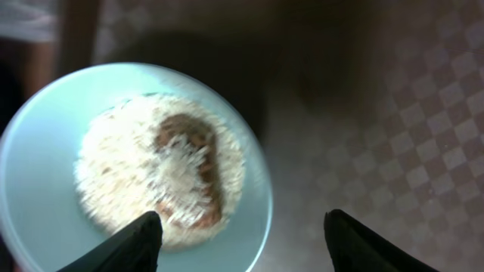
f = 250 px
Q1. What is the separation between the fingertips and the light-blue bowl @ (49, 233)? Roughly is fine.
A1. About 10 centimeters.

